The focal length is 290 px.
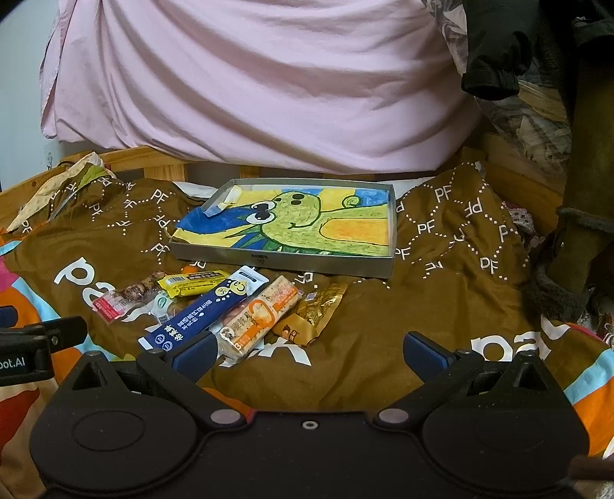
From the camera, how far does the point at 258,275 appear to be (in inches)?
14.45

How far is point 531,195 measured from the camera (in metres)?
0.388

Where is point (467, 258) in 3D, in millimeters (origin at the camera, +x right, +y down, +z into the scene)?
(222, -10, 362)

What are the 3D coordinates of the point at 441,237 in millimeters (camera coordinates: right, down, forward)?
(211, -45, 428)

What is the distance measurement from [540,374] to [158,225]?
22.70 inches

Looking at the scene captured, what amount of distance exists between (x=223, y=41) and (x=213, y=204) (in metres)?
0.377

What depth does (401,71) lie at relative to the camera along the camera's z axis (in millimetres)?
499

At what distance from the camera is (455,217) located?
42.3cm

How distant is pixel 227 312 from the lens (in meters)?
0.322

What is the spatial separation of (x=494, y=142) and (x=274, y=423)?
705mm

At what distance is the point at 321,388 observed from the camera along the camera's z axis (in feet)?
0.763

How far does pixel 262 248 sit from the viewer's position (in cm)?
45.1

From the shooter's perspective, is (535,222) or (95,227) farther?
(95,227)

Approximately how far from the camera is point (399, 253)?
0.435 m

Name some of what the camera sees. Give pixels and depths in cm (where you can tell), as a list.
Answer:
- gold pouch (313, 313): 31.9 cm
- yellow packet (194, 283): 34.2 cm
- brown post (591, 154)
- long blue stick packet (205, 309): 30.8 cm
- shallow grey tray (284, 263): 39.7 cm
- clear red-labelled packet (123, 298)

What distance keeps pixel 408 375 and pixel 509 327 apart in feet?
0.547

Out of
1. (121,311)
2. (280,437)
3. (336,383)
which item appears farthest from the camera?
(121,311)

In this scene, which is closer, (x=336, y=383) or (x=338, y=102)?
(x=336, y=383)
